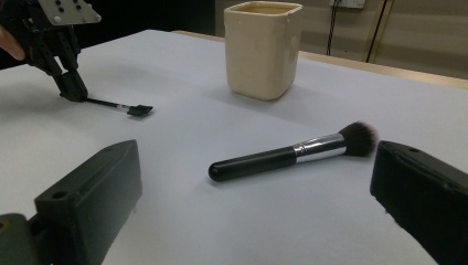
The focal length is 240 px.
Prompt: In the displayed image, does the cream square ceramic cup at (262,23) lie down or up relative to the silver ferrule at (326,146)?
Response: up

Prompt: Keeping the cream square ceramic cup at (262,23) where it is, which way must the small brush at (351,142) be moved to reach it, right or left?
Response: left

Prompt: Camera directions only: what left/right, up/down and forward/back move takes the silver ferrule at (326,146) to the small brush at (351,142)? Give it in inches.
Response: right 1.0 in / up 0.1 in / forward 0.0 in

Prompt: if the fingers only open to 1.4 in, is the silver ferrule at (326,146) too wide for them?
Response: no

